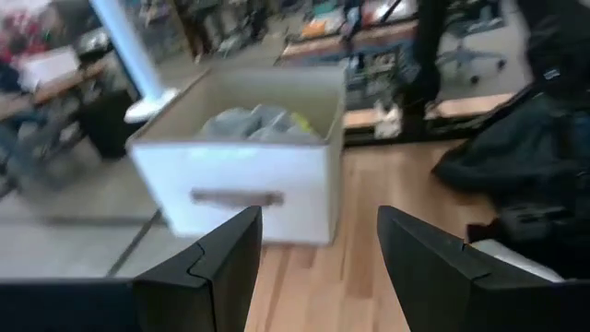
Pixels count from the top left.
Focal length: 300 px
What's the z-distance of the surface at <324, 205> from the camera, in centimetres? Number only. 43.8
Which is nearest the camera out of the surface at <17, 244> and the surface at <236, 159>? surface at <236, 159>
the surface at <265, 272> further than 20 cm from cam Yes.
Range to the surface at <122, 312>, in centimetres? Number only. 3.4
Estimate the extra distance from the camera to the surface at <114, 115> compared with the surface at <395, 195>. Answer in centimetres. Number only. 259.3
